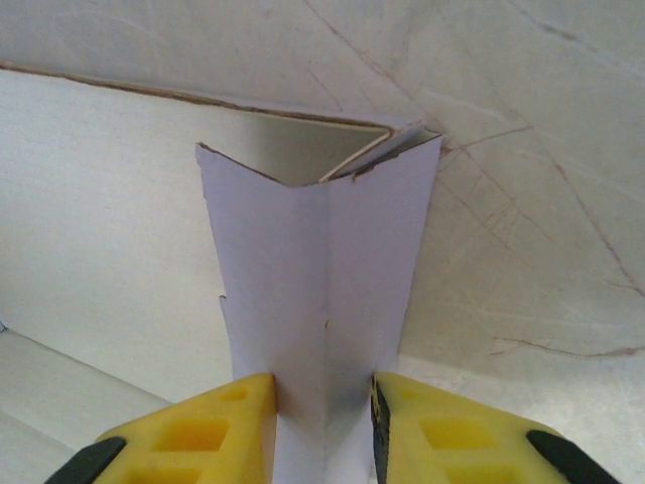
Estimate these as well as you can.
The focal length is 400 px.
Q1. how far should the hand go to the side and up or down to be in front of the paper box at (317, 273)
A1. Left: 0.1 centimetres; up: 3.8 centimetres

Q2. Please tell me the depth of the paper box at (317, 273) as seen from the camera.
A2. 6.7 centimetres

